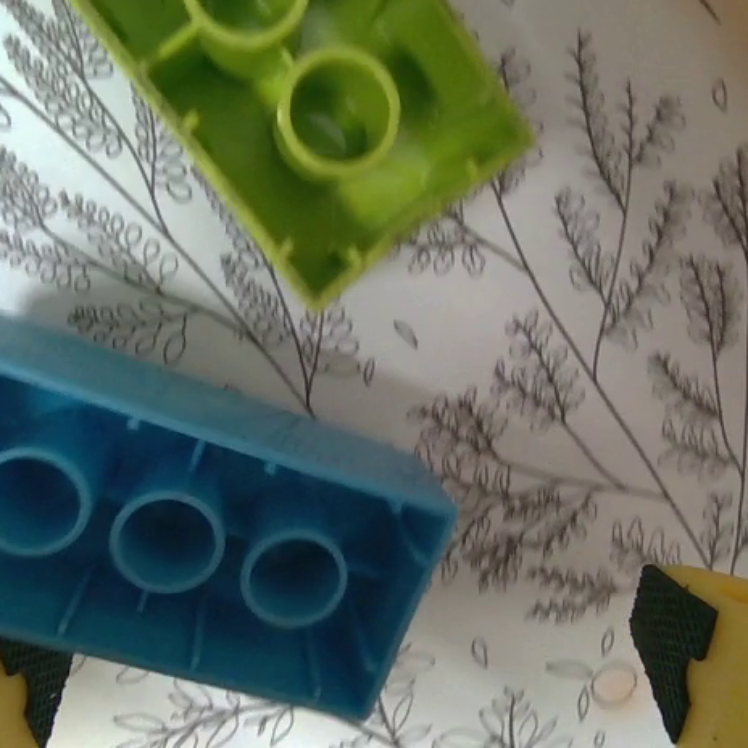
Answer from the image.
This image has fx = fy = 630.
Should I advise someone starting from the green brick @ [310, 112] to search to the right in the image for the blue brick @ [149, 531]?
no
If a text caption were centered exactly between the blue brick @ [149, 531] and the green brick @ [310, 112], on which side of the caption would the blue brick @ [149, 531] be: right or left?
left
